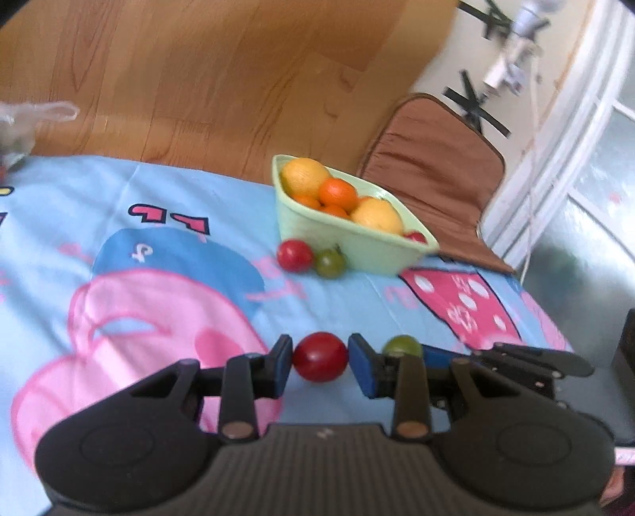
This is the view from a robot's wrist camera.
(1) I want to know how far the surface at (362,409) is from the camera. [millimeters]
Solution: 169
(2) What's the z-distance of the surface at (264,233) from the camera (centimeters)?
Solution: 27.8
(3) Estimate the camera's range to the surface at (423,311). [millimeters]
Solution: 282
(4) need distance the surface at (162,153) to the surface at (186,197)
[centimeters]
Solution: 12.4
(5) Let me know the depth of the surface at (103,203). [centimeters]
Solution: 20.7
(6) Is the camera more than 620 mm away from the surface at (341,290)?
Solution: no
